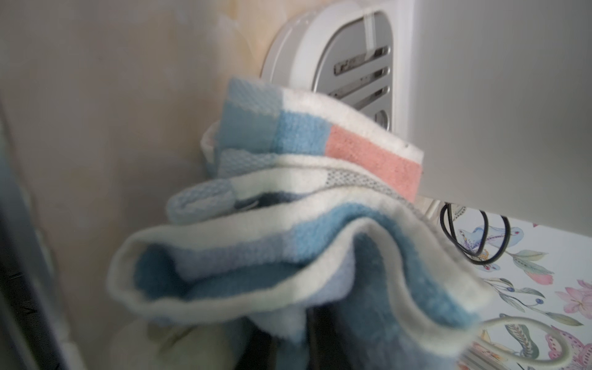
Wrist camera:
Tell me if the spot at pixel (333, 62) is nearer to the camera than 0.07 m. No.
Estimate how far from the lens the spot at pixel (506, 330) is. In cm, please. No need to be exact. The depth is 56 cm.
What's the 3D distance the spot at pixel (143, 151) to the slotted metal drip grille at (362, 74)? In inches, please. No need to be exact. Close to 4 in.
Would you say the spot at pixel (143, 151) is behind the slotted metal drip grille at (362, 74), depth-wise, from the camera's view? No.
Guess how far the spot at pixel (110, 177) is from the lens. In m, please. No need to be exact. Maybe 0.06 m.
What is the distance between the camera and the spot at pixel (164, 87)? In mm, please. I'd say 65 mm.
